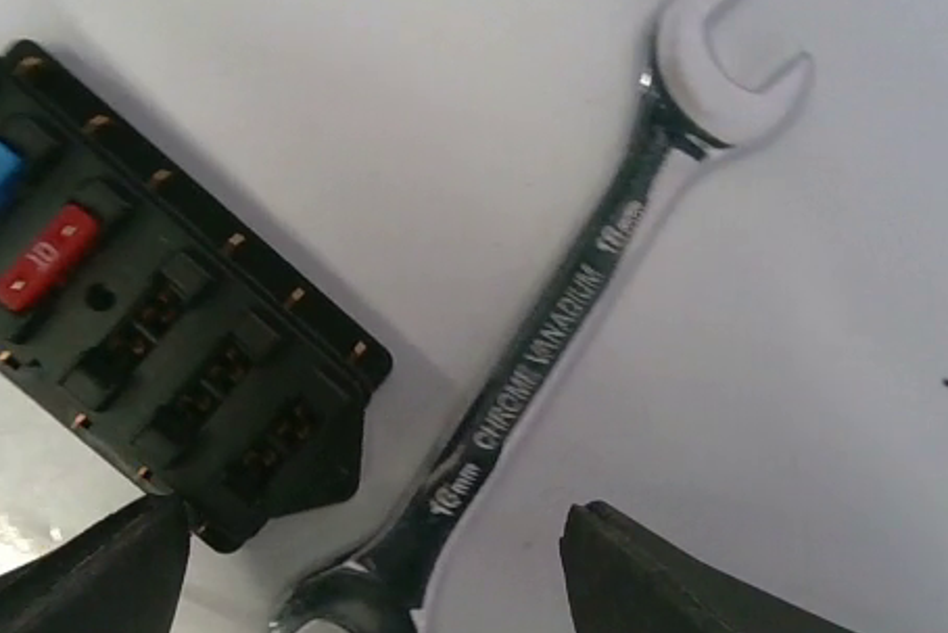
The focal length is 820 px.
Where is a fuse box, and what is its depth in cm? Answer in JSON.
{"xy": [1, 193], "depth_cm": 13.0}
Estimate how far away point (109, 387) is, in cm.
14.1
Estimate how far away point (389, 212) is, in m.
0.17
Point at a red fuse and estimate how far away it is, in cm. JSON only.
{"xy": [61, 245], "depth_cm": 13.2}
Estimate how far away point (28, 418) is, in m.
0.17
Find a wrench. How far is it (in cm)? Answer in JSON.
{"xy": [692, 113], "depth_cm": 16.7}
